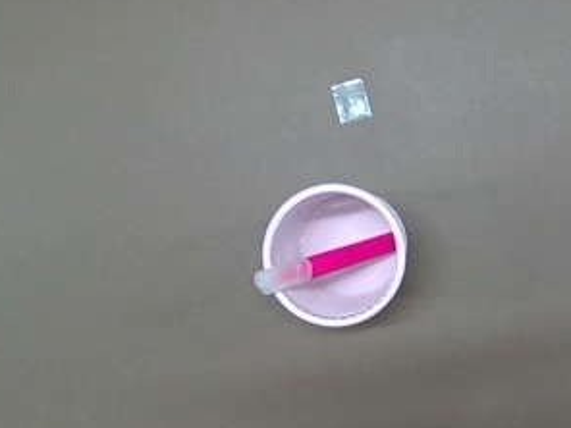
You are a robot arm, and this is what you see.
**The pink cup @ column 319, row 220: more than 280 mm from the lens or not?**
yes

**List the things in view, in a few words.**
Pale cup, pink marker-like stick, small shiny square

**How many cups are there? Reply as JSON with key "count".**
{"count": 1}

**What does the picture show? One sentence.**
A pale pink cup with a bright pink, clear-ended stick in it sits on a plain grey-brown surface near a small shiny square.

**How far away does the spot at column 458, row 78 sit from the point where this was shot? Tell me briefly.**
Roughly 554 mm.

